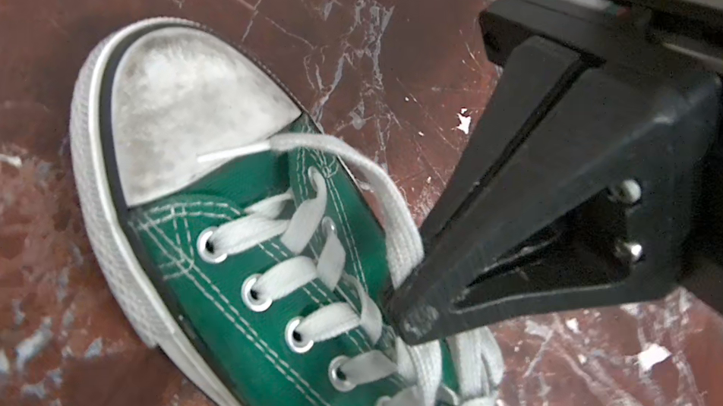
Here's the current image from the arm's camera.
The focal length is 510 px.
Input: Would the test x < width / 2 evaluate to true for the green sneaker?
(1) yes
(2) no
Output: (1)
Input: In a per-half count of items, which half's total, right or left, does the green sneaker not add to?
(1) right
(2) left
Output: (1)
